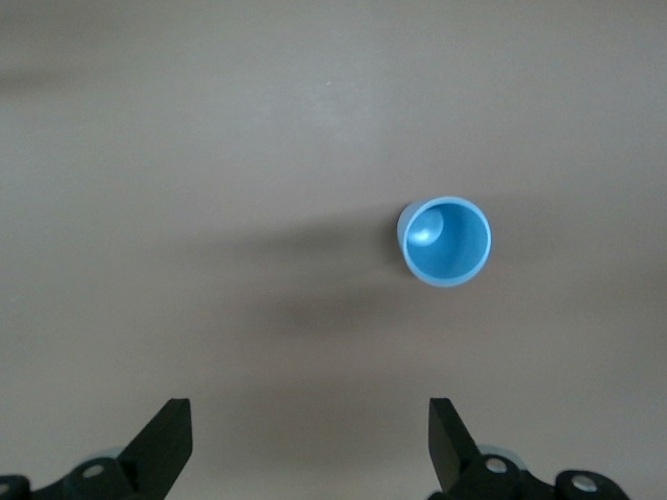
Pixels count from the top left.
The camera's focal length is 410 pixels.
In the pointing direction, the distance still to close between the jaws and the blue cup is 29.4 cm.
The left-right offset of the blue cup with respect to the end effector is 12.9 cm to the right.
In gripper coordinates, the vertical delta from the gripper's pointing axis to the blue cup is 6.2 cm up.
